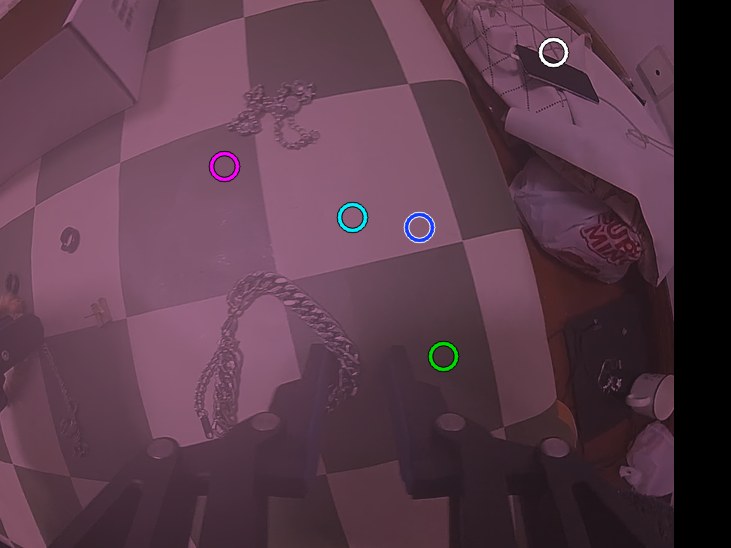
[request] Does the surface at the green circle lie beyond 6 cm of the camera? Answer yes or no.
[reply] yes
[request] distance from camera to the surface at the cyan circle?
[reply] Approximately 13.7 cm.
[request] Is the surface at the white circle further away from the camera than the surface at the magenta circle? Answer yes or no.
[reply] yes
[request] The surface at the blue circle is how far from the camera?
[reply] Approximately 13.5 cm.
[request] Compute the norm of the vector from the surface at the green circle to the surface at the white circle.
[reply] About 60.2 cm.
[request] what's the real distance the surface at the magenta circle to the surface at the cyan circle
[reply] Just about 6.3 cm.
